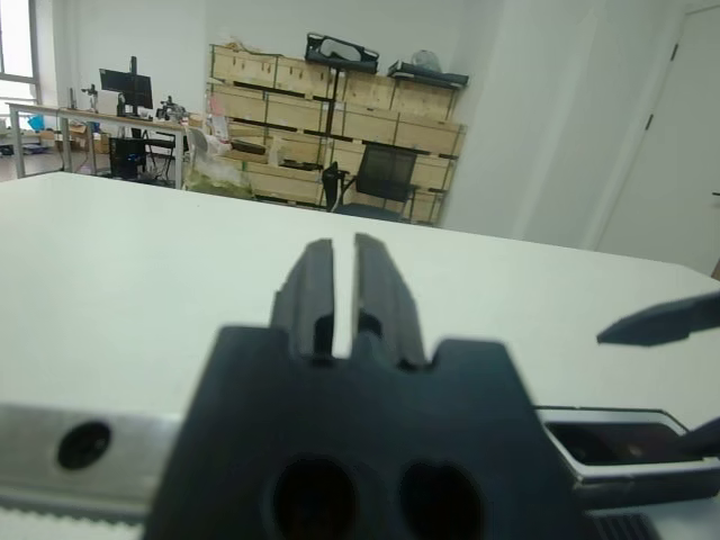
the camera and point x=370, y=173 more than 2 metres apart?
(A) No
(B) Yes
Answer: (B)
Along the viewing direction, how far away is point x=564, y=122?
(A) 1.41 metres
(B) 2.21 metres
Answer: (B)
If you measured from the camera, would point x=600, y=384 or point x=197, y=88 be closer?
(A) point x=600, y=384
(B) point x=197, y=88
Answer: (A)
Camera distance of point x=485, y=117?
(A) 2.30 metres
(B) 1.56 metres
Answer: (A)
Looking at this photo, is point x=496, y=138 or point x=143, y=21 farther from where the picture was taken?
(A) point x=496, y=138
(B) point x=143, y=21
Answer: (B)
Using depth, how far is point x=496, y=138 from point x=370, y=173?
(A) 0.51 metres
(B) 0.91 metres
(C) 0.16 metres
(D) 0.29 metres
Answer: (B)
